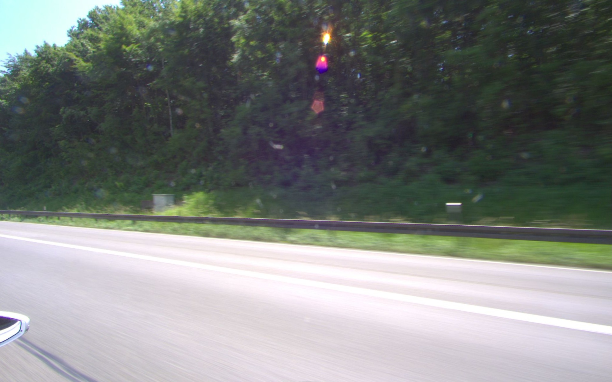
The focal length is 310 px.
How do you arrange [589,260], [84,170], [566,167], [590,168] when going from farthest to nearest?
[84,170]
[566,167]
[590,168]
[589,260]

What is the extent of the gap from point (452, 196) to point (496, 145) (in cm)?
458

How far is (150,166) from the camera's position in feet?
99.7

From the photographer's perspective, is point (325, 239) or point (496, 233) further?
point (325, 239)

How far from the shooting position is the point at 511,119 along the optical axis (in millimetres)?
16778

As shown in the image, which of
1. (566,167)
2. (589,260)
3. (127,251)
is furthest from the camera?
(566,167)

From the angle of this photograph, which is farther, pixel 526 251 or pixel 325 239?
pixel 325 239

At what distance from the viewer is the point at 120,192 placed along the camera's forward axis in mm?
25001

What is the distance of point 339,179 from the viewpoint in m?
15.3

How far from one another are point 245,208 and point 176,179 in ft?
42.2

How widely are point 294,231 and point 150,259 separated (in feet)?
16.7

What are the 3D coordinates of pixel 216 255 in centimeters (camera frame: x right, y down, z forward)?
(-238, 151, 834)

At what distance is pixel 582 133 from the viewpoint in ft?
42.5

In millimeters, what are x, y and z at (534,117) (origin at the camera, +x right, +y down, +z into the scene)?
(11551, -3868, 15840)

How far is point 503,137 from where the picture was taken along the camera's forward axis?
1537 cm

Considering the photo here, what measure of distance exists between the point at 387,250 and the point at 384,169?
7852 millimetres

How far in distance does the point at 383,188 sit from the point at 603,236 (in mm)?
7763

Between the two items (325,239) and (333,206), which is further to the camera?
(333,206)

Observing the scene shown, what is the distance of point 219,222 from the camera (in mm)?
13102

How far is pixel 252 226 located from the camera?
12299 mm

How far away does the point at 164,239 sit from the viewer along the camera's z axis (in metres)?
11.9

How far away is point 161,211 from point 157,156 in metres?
13.3

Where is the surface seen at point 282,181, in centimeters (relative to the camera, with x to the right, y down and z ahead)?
(-131, -80, 1741)
